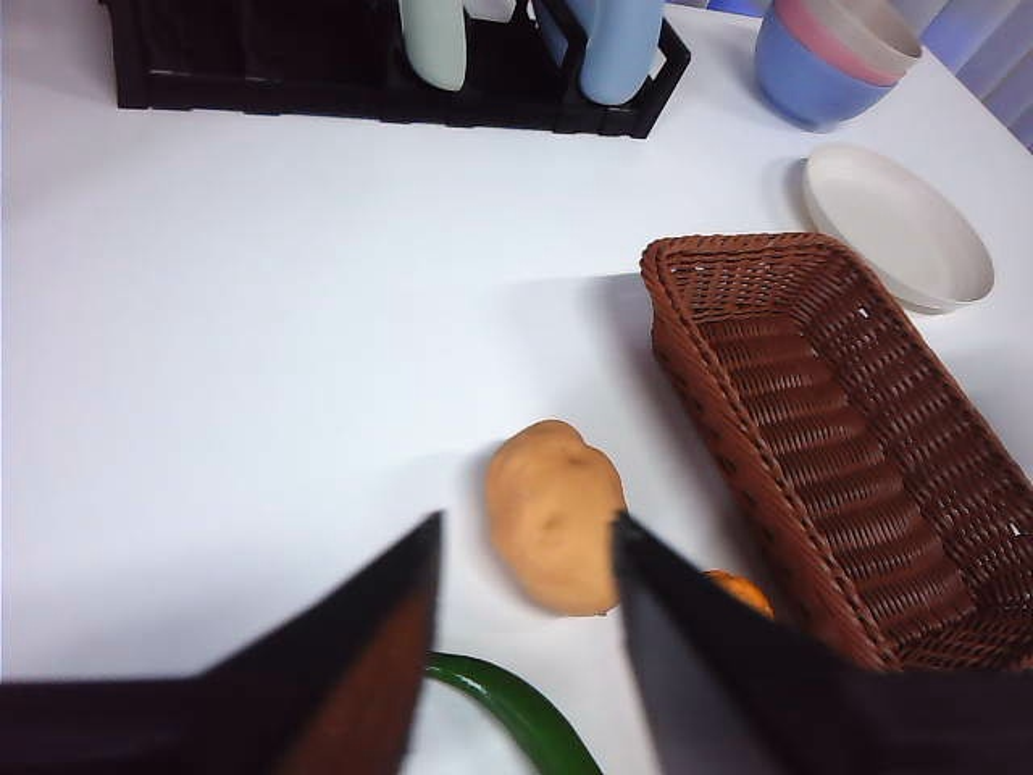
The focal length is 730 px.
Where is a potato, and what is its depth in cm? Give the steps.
Pixel: (552, 512)
Edges: (554, 420), (554, 614)
Apparent size = 614 - 420 = 194 px
Real size ≈ 8.9 cm
Depth = focal length × real size / apparent size = 730 × 8.9 / 194 = 33.5 cm
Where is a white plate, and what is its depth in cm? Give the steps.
Pixel: (898, 222)
Edges: (811, 153), (979, 300)
Apparent size = √((979 - 811)² + (300 - 153)²) = 223 px
Real size ≈ 19.5 cm
Depth = focal length × real size / apparent size = 730 × 19.5 / 223 = 63.8 cm
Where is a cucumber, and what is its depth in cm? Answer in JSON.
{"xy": [517, 709], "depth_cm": 30.8}
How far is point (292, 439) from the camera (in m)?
0.362
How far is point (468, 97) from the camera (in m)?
0.539
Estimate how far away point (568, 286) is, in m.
0.495
